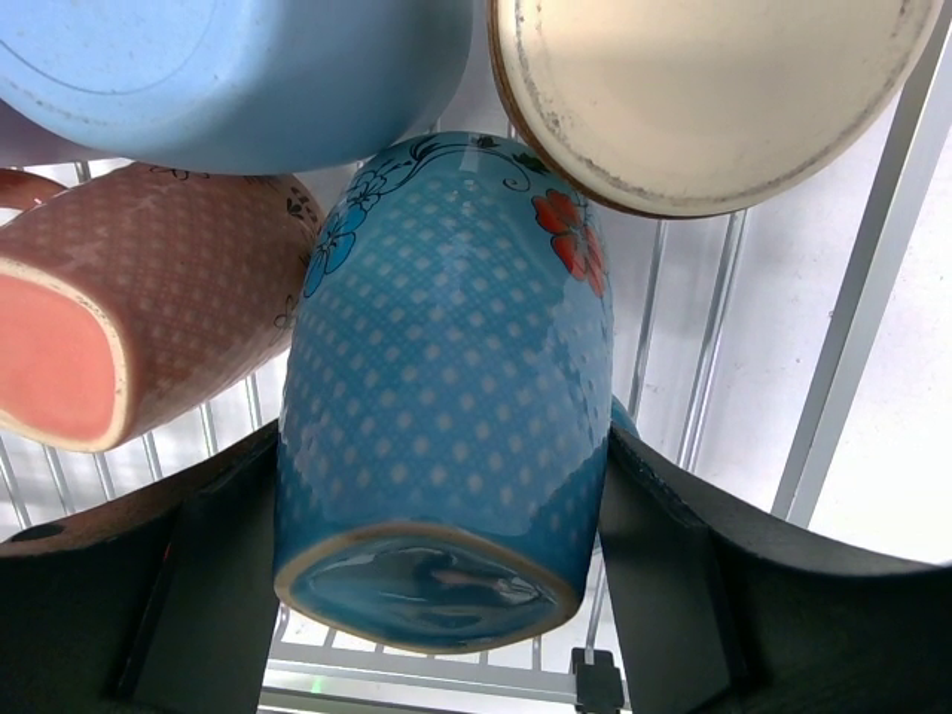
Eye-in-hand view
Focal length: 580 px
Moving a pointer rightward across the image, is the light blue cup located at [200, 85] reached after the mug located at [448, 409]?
No.
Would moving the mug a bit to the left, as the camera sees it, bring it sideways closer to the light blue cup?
Yes.
